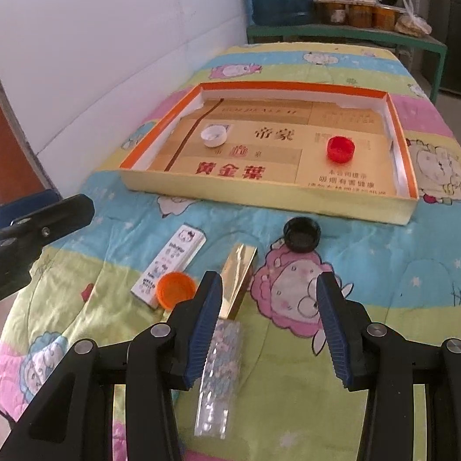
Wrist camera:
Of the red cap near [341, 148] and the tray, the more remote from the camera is the red cap.
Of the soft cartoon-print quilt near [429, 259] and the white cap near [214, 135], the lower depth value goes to the soft cartoon-print quilt.
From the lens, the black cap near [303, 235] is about 8 inches away.
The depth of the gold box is 7 inches.
